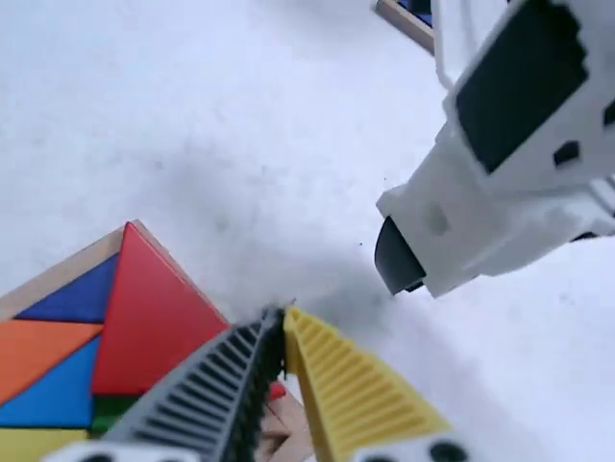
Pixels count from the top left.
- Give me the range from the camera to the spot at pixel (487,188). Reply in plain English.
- From the lens, the spot at pixel (487,188) is about 10.9cm away.
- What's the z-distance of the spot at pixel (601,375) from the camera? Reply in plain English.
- The spot at pixel (601,375) lies at roughly 22.4cm from the camera.
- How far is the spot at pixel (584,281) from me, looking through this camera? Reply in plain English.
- The spot at pixel (584,281) lies at roughly 25.5cm from the camera.
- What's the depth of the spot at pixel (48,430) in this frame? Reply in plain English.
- The z-distance from the camera to the spot at pixel (48,430) is 14.6cm.
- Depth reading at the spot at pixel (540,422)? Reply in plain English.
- The depth of the spot at pixel (540,422) is 20.3cm.
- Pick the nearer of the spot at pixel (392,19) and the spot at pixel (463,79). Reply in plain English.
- Of the spot at pixel (392,19) and the spot at pixel (463,79), nearest the camera position is the spot at pixel (463,79).
